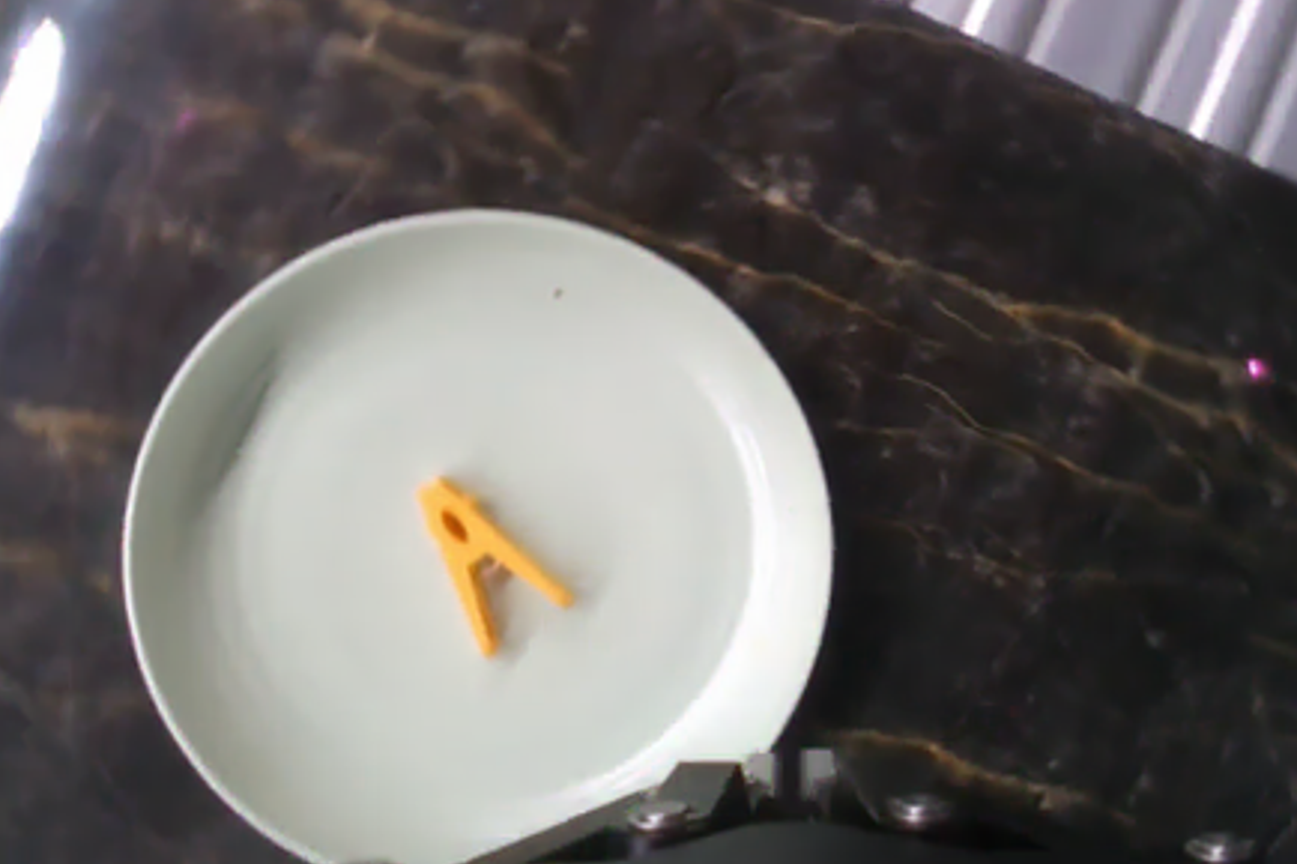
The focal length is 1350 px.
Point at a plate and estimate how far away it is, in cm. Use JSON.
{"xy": [485, 348], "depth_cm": 40.8}
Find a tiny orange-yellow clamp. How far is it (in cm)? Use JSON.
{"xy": [470, 542], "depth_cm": 40.0}
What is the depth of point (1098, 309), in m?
0.430
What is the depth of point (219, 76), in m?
0.404
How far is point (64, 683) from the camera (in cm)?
40.3
